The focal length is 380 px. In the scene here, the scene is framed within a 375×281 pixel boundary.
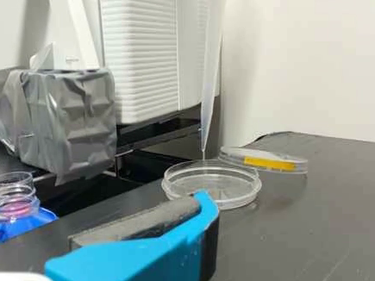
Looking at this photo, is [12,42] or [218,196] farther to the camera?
[12,42]

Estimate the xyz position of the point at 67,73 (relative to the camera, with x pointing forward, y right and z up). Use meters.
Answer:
(0.420, -0.135, 0.075)

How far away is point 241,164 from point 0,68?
0.39 meters

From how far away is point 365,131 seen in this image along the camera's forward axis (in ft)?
2.12

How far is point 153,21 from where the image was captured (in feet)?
1.64

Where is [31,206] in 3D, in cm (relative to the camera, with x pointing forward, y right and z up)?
(31.8, -13.5, -5.7)

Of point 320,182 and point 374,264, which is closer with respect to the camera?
point 374,264

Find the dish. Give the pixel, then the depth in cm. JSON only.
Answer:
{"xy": [213, 184], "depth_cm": 38.6}

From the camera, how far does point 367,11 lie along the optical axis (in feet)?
2.02

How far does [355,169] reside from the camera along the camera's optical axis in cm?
44.0

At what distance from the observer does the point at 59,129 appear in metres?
0.40

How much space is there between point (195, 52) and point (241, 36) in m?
0.15

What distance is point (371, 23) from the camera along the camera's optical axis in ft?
2.02

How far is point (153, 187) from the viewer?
1.257ft

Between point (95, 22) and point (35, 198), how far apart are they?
24.1 cm

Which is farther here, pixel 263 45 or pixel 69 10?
pixel 263 45

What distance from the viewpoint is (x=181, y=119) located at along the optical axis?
2.363 ft

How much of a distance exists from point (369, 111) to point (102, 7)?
0.45 meters
